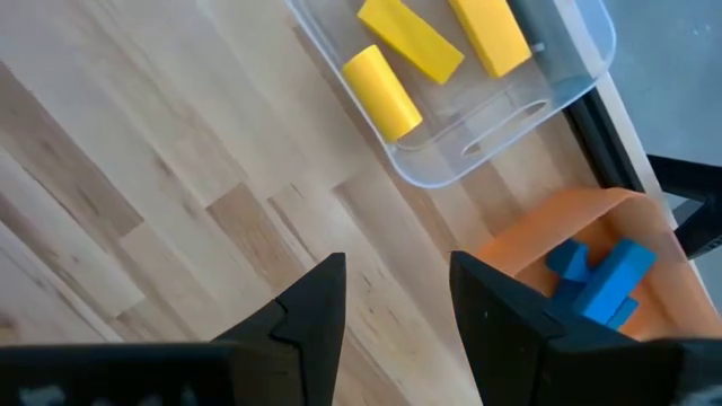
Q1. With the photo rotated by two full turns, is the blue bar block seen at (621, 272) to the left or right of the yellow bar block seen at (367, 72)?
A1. right

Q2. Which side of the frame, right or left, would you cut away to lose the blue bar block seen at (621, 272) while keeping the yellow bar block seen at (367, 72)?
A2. right

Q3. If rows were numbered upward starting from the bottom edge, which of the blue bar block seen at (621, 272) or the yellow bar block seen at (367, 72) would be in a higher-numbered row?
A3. the yellow bar block

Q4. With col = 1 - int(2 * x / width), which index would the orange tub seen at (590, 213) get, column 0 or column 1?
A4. column 0

